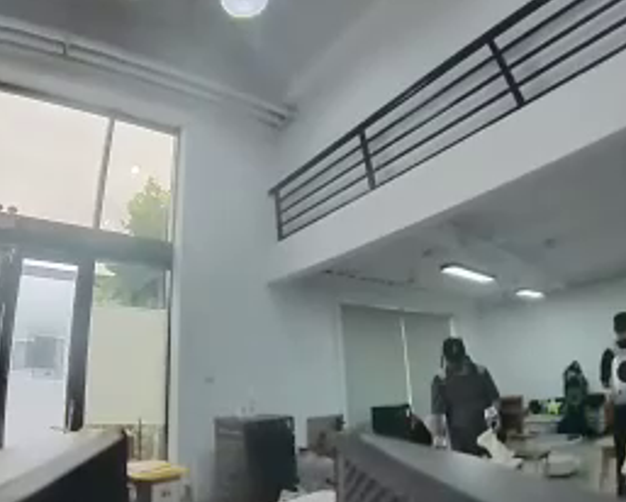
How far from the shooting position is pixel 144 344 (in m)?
3.613

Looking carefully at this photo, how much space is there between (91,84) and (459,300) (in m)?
7.638

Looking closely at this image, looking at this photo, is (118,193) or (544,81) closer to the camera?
(544,81)

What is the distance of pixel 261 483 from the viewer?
9.352 ft

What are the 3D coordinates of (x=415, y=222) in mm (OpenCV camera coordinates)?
(855, -232, 3118)

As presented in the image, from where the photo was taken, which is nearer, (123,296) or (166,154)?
(123,296)

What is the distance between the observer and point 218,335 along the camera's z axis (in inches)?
155.80

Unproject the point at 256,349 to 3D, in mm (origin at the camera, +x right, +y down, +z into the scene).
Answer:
(-635, 1174, 4237)

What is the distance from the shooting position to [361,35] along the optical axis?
4.171 meters

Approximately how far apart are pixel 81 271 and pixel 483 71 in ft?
14.034

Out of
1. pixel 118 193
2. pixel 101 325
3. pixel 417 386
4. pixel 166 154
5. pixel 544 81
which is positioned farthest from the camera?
pixel 417 386

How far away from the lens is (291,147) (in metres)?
5.060

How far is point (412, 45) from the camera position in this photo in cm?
359.1

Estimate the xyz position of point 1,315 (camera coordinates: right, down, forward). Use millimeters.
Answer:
(-2957, 633, 2682)

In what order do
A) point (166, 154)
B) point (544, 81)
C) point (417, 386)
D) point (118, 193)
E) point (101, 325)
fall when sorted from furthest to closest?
point (417, 386), point (166, 154), point (118, 193), point (101, 325), point (544, 81)

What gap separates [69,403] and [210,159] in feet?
11.193

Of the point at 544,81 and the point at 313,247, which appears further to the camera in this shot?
the point at 313,247

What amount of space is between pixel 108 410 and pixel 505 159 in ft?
13.544

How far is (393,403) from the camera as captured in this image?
570.3cm

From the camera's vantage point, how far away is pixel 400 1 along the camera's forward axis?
377.8 centimetres

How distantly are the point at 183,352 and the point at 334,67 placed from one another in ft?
12.968

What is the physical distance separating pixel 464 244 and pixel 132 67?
4426 millimetres

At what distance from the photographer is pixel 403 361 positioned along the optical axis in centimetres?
615.8
